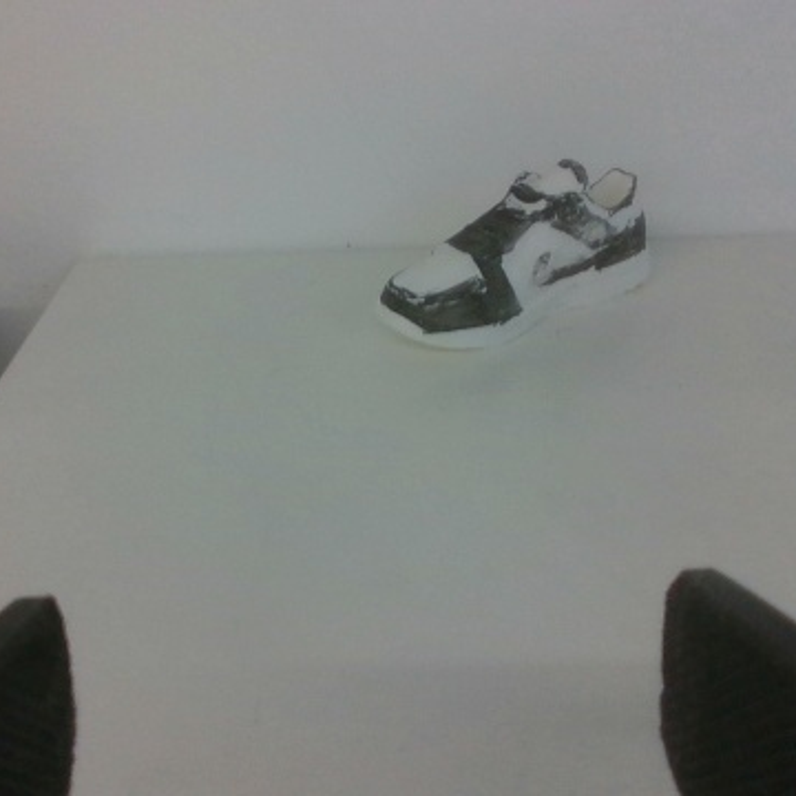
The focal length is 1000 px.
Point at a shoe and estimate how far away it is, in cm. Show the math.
Pixel: (547, 255)
Edge pixels: (491, 207), (539, 322)
Apparent span = √((539 − 491)² + (322 − 207)²) = 125 px
True span ≈ 6.7 cm
Distance from the camera = focal length × true span ÷ apparent span = 1000 × 6.7 ÷ 125 = 53.6 cm
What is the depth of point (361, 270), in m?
0.616
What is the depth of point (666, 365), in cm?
49.1
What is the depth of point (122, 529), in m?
0.400
